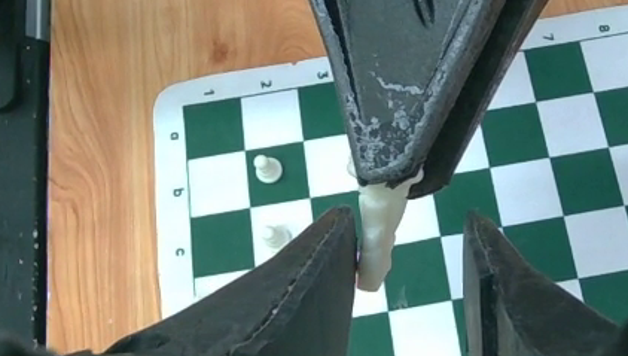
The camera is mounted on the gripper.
Between point (x=581, y=318) and point (x=302, y=188), how much farther out is the latter? Measure in centimetres.
=> ~32.0 cm
Between point (x=529, y=326) and point (x=420, y=36), how much farther out is the latter? Measure in centimetres.
=> ~5.7 cm
Between point (x=439, y=20) and point (x=405, y=219), how much farther out is the latter? Measure in centimetres.
=> ~24.9 cm
How far does the camera sit from point (x=612, y=18)? Measure in centimetres.
=> ~38.6 cm
